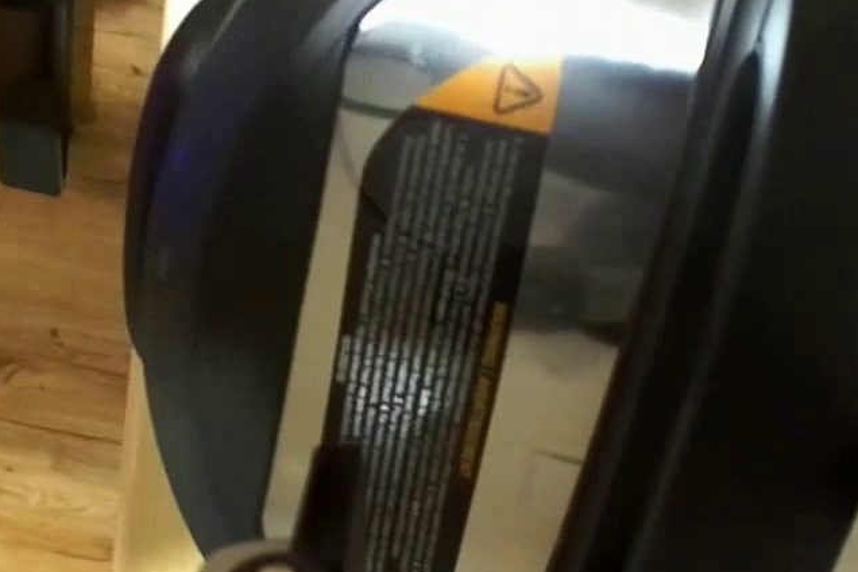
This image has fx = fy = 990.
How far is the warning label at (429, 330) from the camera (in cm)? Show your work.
Actual size ≈ 3.5 cm
Opposite edges: (343, 313), (505, 346)
Size in the image = sqrt((505 - 343)^2 + (346 - 313)^2) = 165 px
Distance = focal length * actual size / size in the image = 990 * 3.5 / 165 = 21.0 cm
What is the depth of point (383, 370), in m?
0.211
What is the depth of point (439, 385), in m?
0.210
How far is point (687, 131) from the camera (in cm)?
18.3
